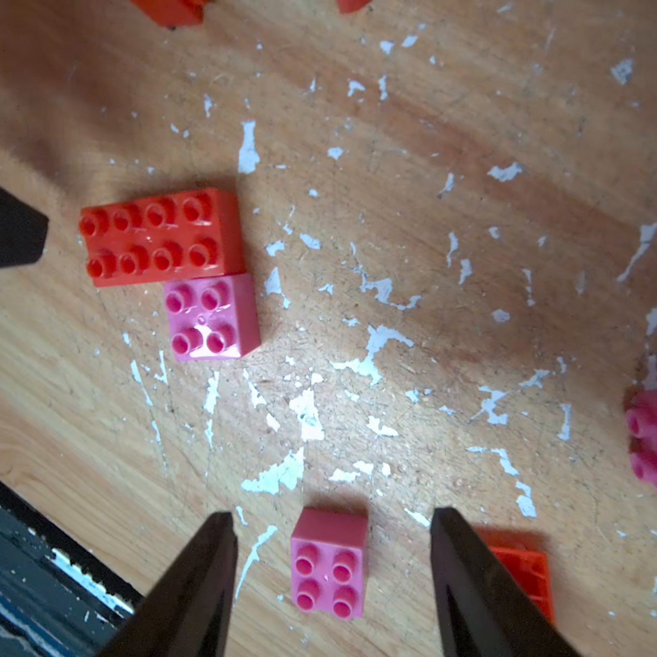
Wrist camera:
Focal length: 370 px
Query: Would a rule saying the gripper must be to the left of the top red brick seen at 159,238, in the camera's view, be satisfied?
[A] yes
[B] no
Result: [B] no
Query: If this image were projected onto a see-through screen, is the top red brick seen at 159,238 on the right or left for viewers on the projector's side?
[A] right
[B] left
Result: [B] left
